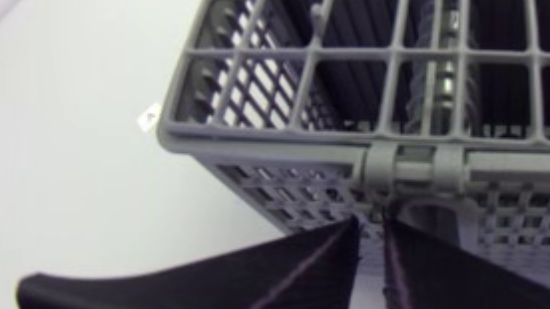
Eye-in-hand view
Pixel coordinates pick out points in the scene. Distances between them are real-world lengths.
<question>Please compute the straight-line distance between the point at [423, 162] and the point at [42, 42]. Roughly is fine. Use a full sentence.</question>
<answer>The straight-line distance between the point at [423, 162] and the point at [42, 42] is 436 millimeters.</answer>
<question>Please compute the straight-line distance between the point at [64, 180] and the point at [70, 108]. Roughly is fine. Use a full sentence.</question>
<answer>The straight-line distance between the point at [64, 180] and the point at [70, 108] is 64 millimeters.</answer>
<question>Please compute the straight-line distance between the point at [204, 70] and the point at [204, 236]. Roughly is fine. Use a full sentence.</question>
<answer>The straight-line distance between the point at [204, 70] and the point at [204, 236] is 133 millimeters.</answer>
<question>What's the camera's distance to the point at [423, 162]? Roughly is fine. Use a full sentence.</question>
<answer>In camera coordinates, the point at [423, 162] has a depth of 75 millimeters.</answer>
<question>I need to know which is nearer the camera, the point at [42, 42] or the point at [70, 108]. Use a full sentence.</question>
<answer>Of the point at [42, 42] and the point at [70, 108], the one in front from the camera's view is the point at [70, 108].</answer>
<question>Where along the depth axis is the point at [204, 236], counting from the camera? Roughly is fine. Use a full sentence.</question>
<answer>The point at [204, 236] has a depth from the camera of 227 millimeters.</answer>
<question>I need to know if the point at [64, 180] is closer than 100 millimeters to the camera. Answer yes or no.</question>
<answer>no</answer>
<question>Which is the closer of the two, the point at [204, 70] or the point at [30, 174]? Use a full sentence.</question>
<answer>Looking at the point at [204, 70] and the point at [30, 174], what sits nearer the lens is the point at [204, 70].</answer>
